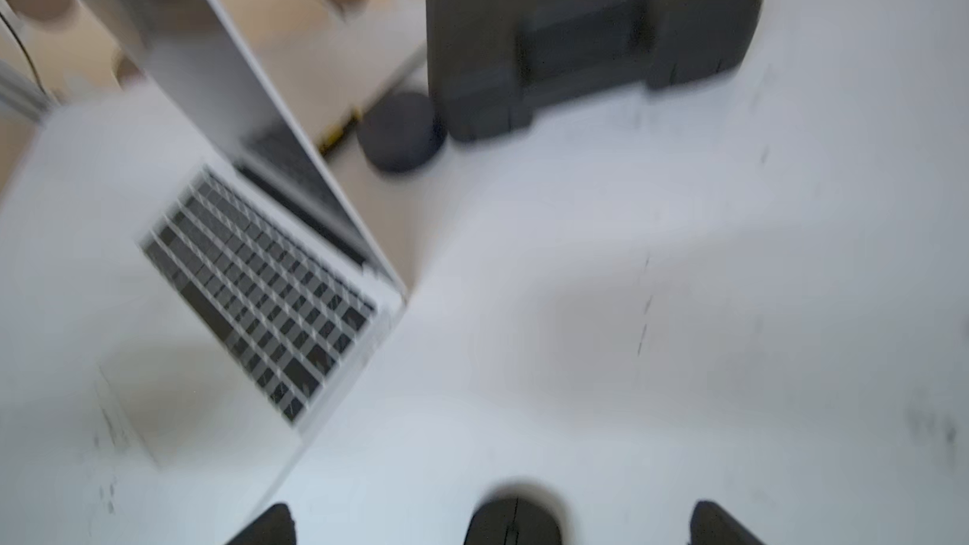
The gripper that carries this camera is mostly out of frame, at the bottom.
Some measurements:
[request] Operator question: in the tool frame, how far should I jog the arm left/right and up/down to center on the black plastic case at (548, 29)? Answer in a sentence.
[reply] Move 47 mm right and 128 mm up.
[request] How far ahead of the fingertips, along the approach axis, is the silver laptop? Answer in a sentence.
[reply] The silver laptop is 279 mm ahead.
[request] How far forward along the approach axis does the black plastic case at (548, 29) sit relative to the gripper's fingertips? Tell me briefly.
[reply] The black plastic case: 290 mm.
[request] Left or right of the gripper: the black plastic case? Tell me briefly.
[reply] Right, I think.
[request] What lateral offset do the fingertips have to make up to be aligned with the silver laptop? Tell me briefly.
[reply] Looks like 202 mm left.
